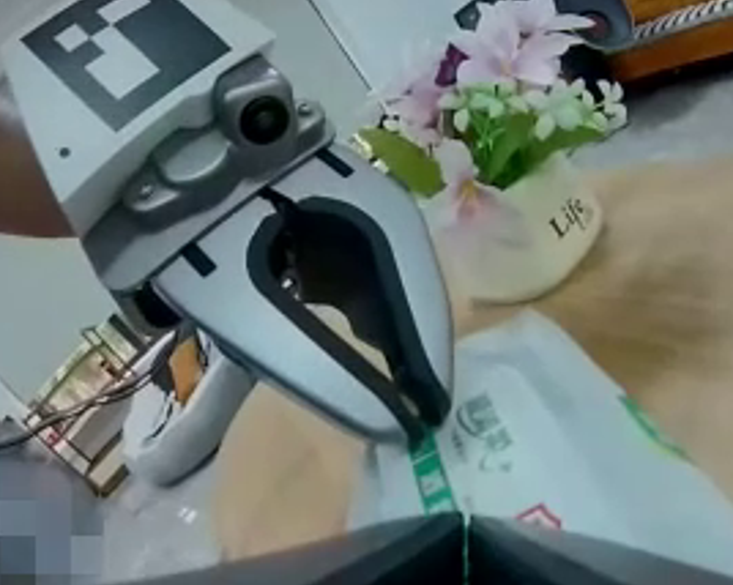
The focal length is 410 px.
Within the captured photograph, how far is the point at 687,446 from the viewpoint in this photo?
0.121 meters

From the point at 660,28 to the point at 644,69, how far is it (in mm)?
261

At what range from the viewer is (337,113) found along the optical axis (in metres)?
3.209

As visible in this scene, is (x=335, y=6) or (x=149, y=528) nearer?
(x=149, y=528)

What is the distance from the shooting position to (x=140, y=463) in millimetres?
1750

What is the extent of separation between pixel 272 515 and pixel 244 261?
215mm

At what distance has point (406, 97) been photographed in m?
0.261

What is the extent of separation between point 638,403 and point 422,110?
215mm

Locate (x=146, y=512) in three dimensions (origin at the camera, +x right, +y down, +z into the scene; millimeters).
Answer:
(-1108, 1025, 1808)

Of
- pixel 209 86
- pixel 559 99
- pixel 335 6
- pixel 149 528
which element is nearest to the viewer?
pixel 209 86

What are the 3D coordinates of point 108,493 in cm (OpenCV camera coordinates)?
(-170.3, 122.4, 236.3)

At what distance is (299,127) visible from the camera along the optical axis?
0.157 metres

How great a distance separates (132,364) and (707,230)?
3.264m

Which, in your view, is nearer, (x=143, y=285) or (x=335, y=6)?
(x=143, y=285)

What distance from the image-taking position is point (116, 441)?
2.506 m

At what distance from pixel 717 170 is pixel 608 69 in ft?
7.482

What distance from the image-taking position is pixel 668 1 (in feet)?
5.443

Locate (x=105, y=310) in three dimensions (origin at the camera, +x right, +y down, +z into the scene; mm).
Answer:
(-1841, 104, 2792)

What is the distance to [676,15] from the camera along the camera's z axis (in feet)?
4.916

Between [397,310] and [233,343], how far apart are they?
0.186ft

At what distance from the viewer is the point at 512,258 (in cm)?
26.3

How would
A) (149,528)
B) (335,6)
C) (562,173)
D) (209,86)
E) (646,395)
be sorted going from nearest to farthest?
(209,86) → (646,395) → (562,173) → (149,528) → (335,6)

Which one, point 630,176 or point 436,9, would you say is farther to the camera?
point 436,9
